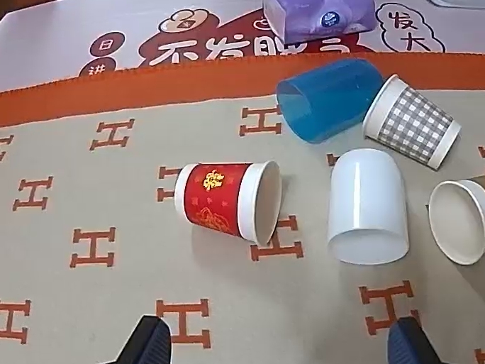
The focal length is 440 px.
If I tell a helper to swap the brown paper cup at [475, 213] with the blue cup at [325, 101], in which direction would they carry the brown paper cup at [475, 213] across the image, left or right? left
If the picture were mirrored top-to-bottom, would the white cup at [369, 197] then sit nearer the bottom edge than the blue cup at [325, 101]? no
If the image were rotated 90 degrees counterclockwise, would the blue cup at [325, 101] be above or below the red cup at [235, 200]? above
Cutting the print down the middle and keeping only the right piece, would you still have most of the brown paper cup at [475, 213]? yes
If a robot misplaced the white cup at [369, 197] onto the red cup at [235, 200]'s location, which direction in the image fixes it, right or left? right
